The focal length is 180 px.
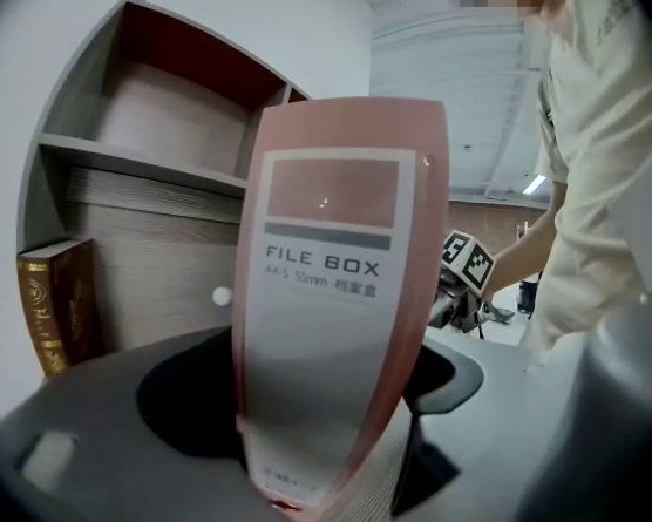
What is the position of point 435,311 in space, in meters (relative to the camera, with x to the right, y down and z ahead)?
(0.158, 0.075, 0.234)

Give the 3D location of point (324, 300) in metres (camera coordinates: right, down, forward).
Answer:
(-0.001, 0.014, 0.063)

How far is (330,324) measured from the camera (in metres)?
0.06

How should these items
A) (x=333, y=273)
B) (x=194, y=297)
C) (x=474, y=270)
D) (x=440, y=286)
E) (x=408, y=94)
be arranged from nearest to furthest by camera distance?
(x=333, y=273) < (x=474, y=270) < (x=440, y=286) < (x=194, y=297) < (x=408, y=94)

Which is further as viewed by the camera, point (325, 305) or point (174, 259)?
point (174, 259)

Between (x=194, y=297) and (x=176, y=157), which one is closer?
(x=176, y=157)

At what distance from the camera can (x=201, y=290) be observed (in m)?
0.32

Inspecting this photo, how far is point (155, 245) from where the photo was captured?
23.2 centimetres

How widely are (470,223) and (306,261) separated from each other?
18.572ft

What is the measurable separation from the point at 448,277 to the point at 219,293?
0.44m

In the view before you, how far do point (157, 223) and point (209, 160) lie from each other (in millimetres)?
155

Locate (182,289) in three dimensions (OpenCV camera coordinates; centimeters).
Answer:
(-27.8, 6.1, 28.6)

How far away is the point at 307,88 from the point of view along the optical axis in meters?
0.40

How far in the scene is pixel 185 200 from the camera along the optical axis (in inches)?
9.69

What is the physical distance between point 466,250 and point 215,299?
1.560 feet

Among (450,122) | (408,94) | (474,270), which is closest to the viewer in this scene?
(474,270)

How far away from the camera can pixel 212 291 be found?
13.38 inches

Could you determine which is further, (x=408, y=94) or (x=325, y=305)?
(x=408, y=94)

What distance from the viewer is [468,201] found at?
3898 mm

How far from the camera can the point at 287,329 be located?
0.222 feet

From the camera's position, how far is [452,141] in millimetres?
2246

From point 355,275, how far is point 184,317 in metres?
0.40

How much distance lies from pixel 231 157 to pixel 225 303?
323 mm
